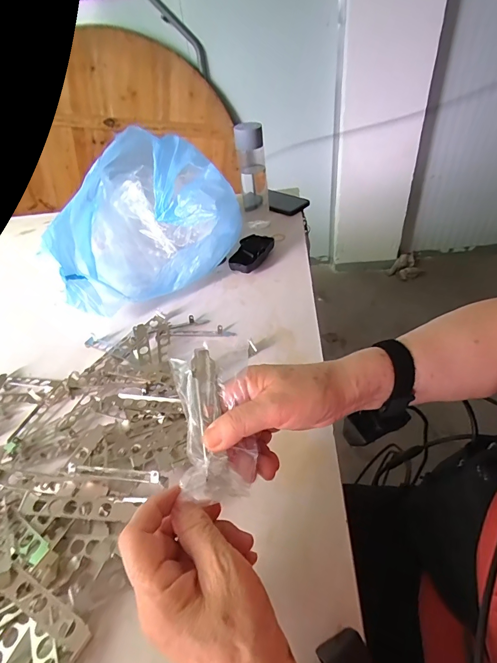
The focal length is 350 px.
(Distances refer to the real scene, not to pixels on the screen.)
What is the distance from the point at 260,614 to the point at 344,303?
60.80 inches

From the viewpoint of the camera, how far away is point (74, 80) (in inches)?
49.43

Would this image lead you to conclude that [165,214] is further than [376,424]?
Yes

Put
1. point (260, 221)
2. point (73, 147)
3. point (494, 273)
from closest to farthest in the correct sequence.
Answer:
point (260, 221)
point (73, 147)
point (494, 273)

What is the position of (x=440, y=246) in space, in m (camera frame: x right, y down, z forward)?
(0.962, -0.422, 1.745)

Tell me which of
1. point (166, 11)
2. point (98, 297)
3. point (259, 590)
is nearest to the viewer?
point (259, 590)

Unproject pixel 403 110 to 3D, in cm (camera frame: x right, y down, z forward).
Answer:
(46.1, -65.5, 103.5)

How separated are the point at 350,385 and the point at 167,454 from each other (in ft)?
0.698

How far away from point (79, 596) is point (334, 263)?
1.678 m

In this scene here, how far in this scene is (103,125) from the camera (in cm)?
131.1

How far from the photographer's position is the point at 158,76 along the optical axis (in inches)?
49.43

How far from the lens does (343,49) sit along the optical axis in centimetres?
126.0

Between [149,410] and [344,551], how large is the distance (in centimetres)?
25.9

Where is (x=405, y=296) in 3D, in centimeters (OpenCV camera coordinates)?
(74.3, -16.6, 164.8)

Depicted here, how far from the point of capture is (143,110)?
4.364 ft

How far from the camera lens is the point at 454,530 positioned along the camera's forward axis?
0.342 metres

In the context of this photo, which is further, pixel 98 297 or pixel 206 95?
pixel 206 95

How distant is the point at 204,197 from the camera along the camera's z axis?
532 mm

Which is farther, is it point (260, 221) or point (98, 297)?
point (260, 221)

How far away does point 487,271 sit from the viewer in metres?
1.585

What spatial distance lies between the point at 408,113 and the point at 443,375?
3.469ft

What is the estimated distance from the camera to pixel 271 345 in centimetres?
50.2

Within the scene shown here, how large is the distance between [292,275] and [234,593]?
1.583 ft
